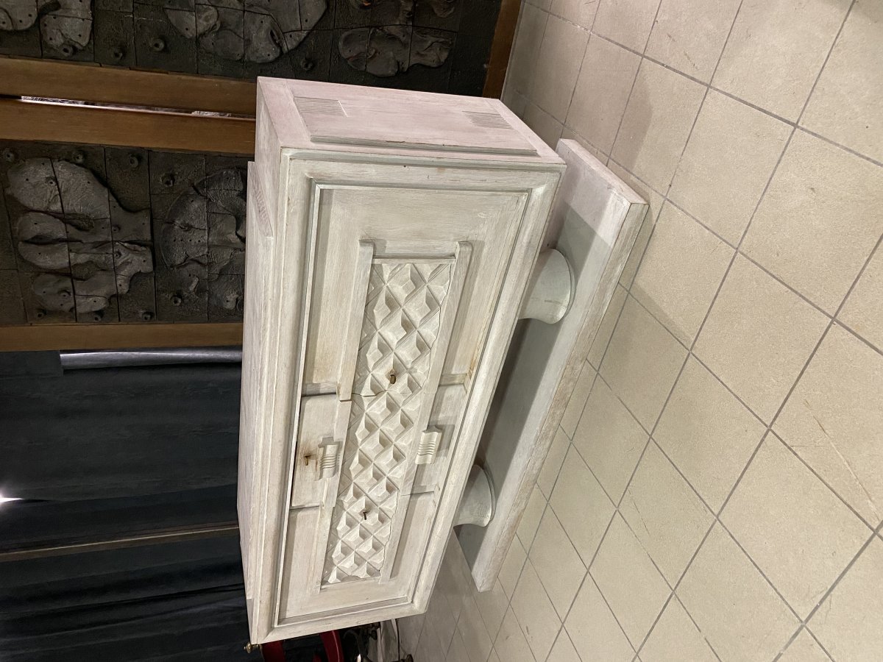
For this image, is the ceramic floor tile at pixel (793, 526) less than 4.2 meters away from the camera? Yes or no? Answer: Yes
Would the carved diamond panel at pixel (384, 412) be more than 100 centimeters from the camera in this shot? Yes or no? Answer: Yes
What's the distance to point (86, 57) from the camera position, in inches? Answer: 100.2 inches
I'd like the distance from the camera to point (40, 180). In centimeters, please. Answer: 271.2 centimeters
